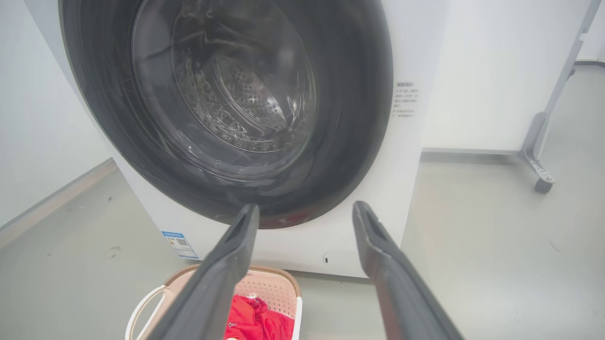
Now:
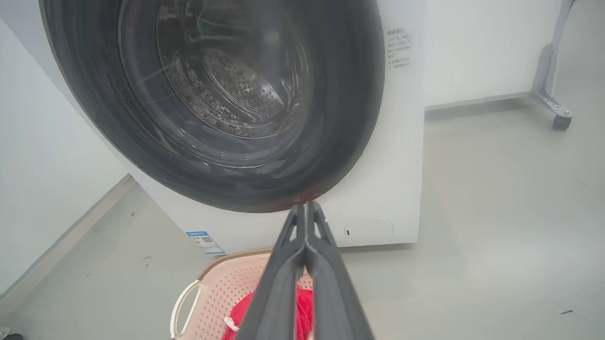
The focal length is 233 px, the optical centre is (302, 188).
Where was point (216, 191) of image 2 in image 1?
[202, 198]
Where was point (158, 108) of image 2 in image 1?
[159, 104]
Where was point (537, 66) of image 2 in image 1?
[528, 129]
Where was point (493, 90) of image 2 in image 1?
[485, 144]
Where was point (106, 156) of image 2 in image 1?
[94, 135]
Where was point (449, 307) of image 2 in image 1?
out of view
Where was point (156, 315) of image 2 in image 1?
[112, 313]
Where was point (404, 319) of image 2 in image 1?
out of view
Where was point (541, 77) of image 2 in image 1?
[530, 140]
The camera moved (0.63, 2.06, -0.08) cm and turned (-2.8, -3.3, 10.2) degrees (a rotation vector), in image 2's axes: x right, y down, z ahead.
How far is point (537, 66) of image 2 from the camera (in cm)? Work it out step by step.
In image 1: (528, 129)
Lens distortion: too large to triangulate
Depth ≈ 71.8 cm
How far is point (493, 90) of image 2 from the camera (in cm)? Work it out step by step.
In image 1: (485, 144)
Lens distortion: small
Corrected for the turn = (485, 144) rotated by (2.8, 3.3, -10.2) degrees = (498, 95)
Shift in x = 498 - 493 = 5 px, too small to triangulate
Depth ≈ 78.8 cm
